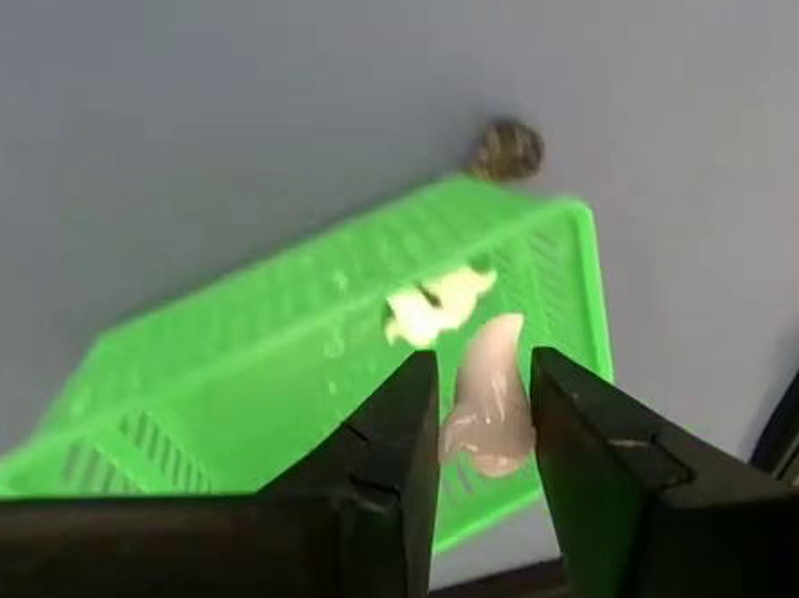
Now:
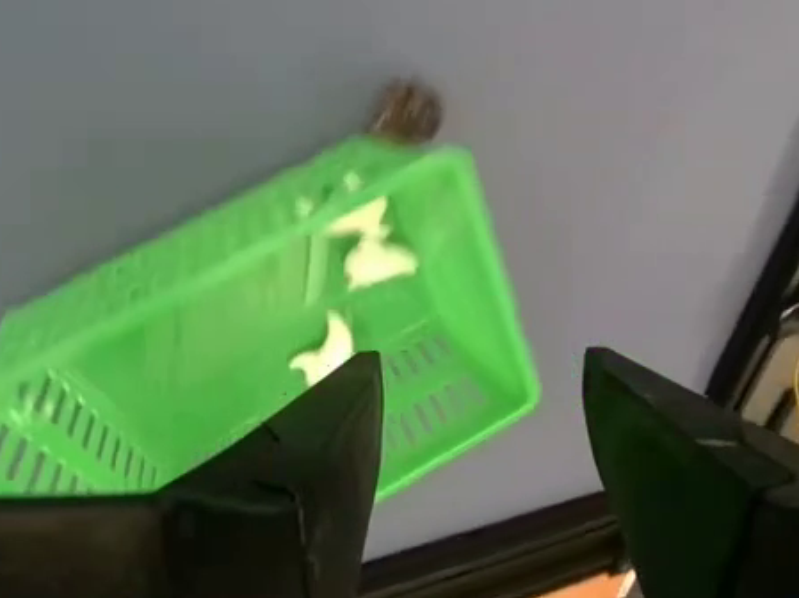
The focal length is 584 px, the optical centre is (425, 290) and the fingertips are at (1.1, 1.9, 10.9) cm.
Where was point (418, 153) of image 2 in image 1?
[532, 197]
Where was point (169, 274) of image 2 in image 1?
[275, 313]
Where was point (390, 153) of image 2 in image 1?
[499, 195]
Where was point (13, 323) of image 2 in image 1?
[109, 352]
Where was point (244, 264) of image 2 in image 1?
[357, 304]
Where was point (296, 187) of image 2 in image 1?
[405, 226]
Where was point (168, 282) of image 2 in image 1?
[275, 321]
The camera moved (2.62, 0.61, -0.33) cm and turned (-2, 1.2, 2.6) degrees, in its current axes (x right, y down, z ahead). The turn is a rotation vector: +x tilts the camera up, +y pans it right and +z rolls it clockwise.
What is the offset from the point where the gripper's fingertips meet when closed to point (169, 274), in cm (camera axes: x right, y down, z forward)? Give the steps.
Match in image 1: (275, 313)
Lens distortion: small
Corrected for the turn = (275, 313) rotated by (2, -1.2, -2.6) degrees = (263, 300)
Parallax in x = 263 - 169 = 94 px
Pixels from centre = 263 - 425 = -162 px
Depth = (focal length * move right - pixels from centre * move ahead) / parallax = (584 * 2.62 - (-162) * (-0.33)) / 94 = (1530.08 - 53.46) / 94 = 1476.62 / 94 = 15.7 cm
Right of the camera = (x - centre x) * depth / focal length = (169 - 425) * 15.7 / 584 = -6.9 cm
Down from the camera = (y - centre y) * depth / focal length = (274 - 290) * 15.7 / 584 = -0.4 cm
From the fingertips = (right, down, depth) - fingertips = (-6.9, -0.4, 15.7) - (1.1, 1.9, 10.9) = (-8.0, -2.3, 4.8) cm
Between the fingers? no
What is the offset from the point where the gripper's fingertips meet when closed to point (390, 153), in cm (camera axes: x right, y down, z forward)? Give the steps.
Match in image 1: (499, 195)
Lens distortion: small
Corrected for the turn = (499, 195) rotated by (2, -1.2, -2.6) degrees = (482, 171)
Parallax in x = 482 - 390 = 92 px
Pixels from centre = 482 - 425 = 57 px
Depth = (focal length * move right - pixels from centre * move ahead) / parallax = (584 * 2.62 - 57 * (-0.33)) / 92 = (1530.08 - (-18.81)) / 92 = 1548.89 / 92 = 16.8 cm
Right of the camera = (x - centre x) * depth / focal length = (390 - 425) * 16.8 / 584 = -1.0 cm
Down from the camera = (y - centre y) * depth / focal length = (153 - 290) * 16.8 / 584 = -3.9 cm
From the fingertips = (right, down, depth) - fingertips = (-1.0, -3.9, 16.8) - (1.1, 1.9, 10.9) = (-2.1, -5.8, 5.9) cm
Between the fingers? no
